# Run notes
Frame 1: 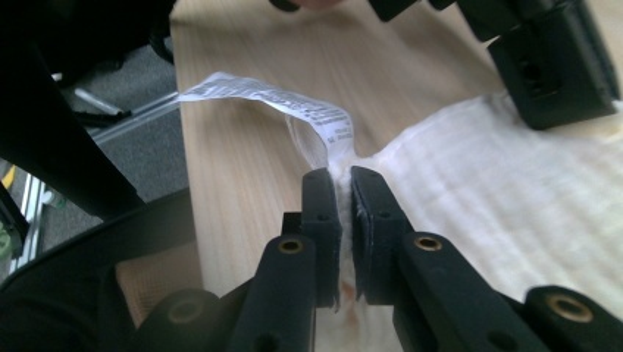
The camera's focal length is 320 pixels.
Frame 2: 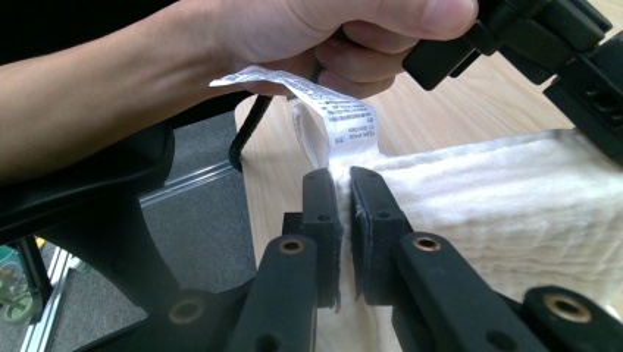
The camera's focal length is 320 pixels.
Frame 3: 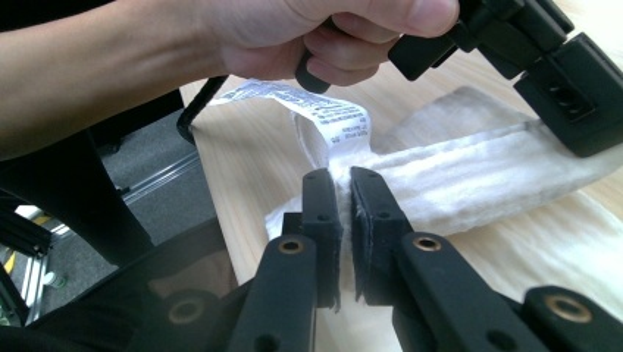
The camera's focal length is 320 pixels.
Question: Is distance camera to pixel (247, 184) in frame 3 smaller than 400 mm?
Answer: Yes

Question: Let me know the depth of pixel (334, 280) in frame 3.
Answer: 78 mm

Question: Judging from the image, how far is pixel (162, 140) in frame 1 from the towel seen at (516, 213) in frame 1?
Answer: 1197 mm

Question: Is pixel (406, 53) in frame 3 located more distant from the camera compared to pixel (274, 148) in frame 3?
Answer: No

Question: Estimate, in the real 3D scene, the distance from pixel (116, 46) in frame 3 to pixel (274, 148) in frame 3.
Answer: 119 mm

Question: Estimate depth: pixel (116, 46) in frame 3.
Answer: 180 mm

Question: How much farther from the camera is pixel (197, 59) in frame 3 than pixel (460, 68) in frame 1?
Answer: 34 mm

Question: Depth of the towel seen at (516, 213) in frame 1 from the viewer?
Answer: 112 mm

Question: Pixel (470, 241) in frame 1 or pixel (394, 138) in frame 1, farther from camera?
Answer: Pixel (394, 138) in frame 1

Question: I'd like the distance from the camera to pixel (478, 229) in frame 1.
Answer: 112 mm

